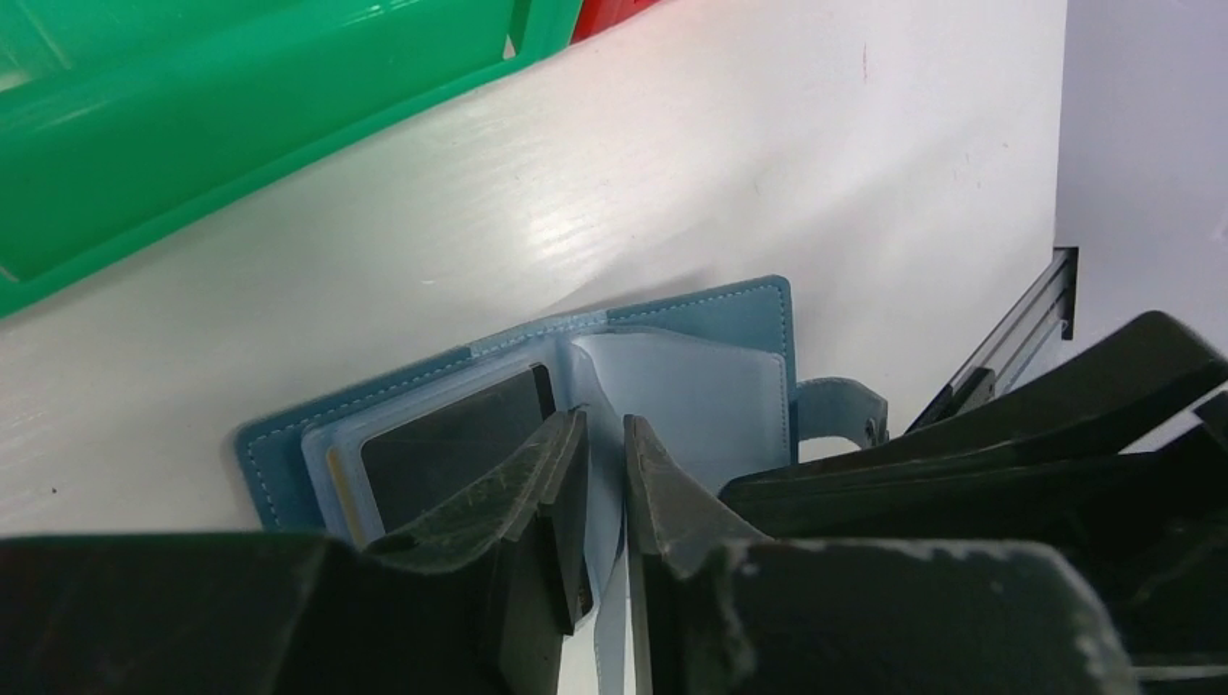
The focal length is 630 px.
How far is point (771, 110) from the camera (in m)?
0.237
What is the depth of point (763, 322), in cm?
18.7
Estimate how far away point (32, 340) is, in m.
0.108
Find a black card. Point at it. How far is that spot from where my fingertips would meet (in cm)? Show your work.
Where the fingertips would meet: at (602, 424), depth ≈ 14.9 cm
Black card: at (449, 452), depth ≈ 16.0 cm
Ahead = object depth − fingertip depth = 16.0 − 14.9 = 1.1 cm
Right of the fingertips ≈ -3.9 cm
Down from the fingertips ≈ 0.8 cm
Distance = √(ahead² + right² + down²) = √(1.1² + (-3.9)² + 0.8²) = 4.1 cm
